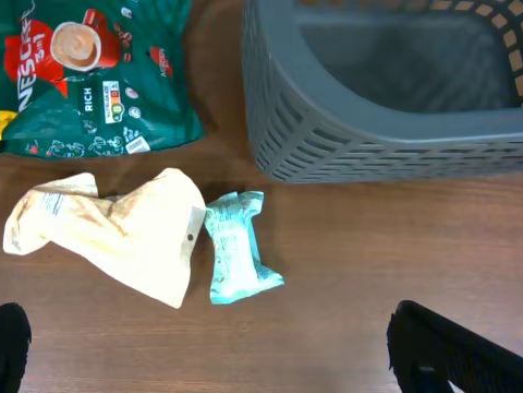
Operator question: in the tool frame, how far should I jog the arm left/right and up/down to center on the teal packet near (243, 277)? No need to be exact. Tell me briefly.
Move 2 cm right and 17 cm down.
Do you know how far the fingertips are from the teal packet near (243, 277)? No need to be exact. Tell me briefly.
Estimated at 29 cm.
